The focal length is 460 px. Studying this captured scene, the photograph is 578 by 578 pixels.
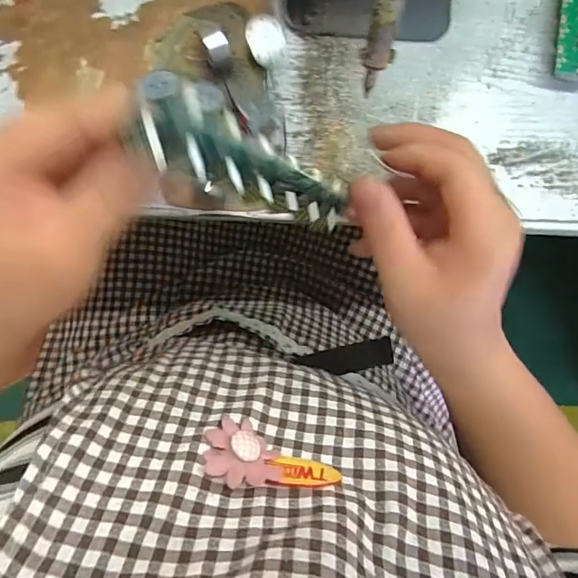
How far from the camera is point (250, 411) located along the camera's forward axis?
0.785 ft

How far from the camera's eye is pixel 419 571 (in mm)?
200

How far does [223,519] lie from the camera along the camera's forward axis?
19.9 centimetres

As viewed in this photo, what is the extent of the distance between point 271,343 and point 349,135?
177mm

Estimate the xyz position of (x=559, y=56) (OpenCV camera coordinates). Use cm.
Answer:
(17.4, -14.9, 28.4)

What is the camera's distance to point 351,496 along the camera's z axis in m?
0.213

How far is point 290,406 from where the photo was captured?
0.250m

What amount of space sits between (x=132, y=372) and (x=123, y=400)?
0.076 feet

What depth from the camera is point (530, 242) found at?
1.380 meters

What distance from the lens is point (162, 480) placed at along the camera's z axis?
20.1cm

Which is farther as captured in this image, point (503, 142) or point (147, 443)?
point (503, 142)

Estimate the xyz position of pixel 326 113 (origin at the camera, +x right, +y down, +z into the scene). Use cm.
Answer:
(2.4, -11.2, 28.1)

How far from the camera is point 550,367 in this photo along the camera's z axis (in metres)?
1.408

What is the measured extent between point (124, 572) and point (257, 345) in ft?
0.716

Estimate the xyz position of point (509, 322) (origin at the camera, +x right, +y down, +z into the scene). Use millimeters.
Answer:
(714, 105, 1518)

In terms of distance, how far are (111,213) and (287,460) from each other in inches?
5.47

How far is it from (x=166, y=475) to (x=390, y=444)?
110mm

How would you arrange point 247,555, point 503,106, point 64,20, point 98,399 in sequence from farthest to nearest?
point 503,106 > point 64,20 > point 98,399 > point 247,555

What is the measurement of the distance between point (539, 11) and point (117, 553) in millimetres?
384

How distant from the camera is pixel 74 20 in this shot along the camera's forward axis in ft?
0.833

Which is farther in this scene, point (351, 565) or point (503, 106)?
point (503, 106)

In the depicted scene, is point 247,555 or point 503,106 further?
point 503,106

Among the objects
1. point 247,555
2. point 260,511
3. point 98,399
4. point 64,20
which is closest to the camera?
point 247,555
